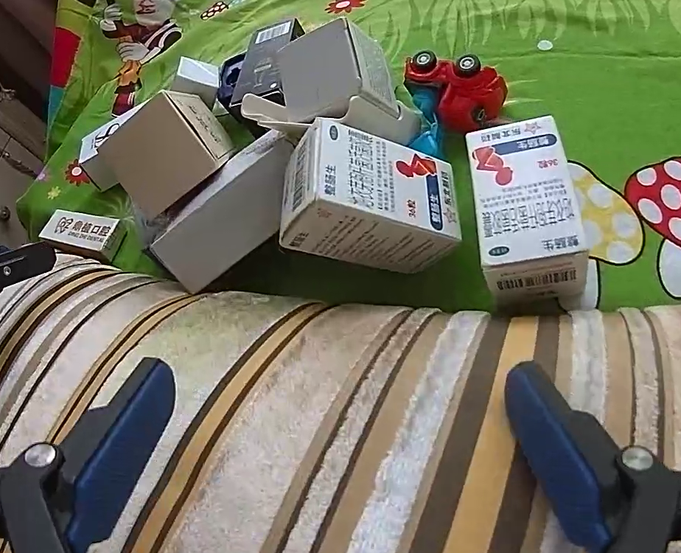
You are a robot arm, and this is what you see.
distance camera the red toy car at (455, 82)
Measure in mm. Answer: About 213 mm.
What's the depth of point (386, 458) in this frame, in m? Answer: The camera is 0.115 m from point (386, 458).
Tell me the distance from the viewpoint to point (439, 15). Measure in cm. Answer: I'd estimate 28.6 cm.
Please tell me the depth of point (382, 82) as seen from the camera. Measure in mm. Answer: The depth is 198 mm.
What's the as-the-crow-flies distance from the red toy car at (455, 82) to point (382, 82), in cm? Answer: Around 4.2 cm, point to point.
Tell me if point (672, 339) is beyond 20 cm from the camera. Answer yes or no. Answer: No
